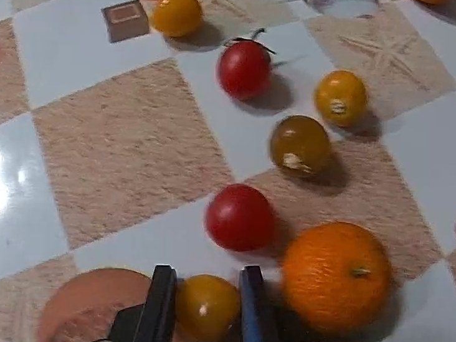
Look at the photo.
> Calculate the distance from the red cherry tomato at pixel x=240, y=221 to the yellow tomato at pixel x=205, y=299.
2.7 centimetres
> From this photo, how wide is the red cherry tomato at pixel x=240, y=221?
2.2 centimetres
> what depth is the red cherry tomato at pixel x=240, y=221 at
11.9 centimetres
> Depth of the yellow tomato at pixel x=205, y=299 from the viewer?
11.1 centimetres
